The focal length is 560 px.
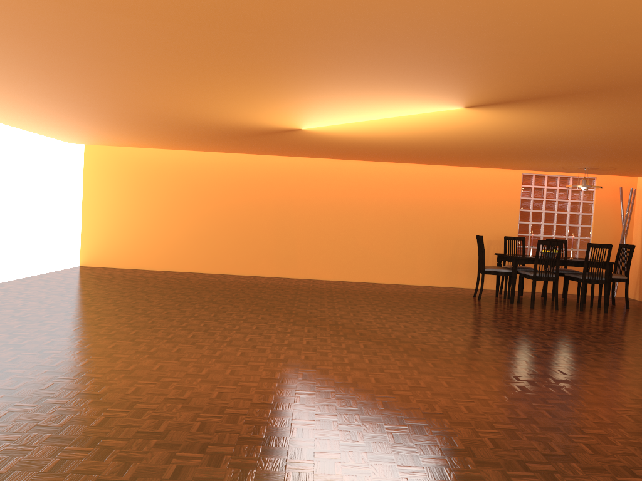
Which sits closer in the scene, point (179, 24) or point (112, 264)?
point (179, 24)

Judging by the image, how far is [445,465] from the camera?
2150 millimetres

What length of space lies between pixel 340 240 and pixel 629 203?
158 inches

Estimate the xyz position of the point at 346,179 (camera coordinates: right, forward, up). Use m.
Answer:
(0.37, 8.02, 0.88)

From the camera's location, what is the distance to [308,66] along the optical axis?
291 centimetres

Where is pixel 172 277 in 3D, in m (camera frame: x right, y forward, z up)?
(-1.96, 7.35, -0.49)

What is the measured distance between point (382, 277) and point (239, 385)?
5279mm

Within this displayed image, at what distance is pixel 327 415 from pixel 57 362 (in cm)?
167

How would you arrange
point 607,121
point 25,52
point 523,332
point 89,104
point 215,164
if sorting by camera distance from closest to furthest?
point 25,52, point 607,121, point 89,104, point 523,332, point 215,164

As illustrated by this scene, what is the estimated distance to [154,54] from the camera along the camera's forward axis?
2852 mm

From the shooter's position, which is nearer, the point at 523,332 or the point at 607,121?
the point at 607,121

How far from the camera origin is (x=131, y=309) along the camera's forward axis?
16.3ft

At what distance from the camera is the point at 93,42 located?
106 inches

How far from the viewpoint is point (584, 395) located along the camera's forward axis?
125 inches

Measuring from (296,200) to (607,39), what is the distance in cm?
599

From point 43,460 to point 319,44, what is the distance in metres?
2.02

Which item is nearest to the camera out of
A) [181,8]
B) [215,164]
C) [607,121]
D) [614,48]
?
[181,8]

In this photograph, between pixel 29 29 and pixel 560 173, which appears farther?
pixel 560 173

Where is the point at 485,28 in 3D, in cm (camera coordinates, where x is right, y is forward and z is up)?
(65, 220, 84)

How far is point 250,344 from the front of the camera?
3.93 metres

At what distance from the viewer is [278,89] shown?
3.51m

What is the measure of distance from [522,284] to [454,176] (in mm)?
1776

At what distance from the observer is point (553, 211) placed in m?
8.06
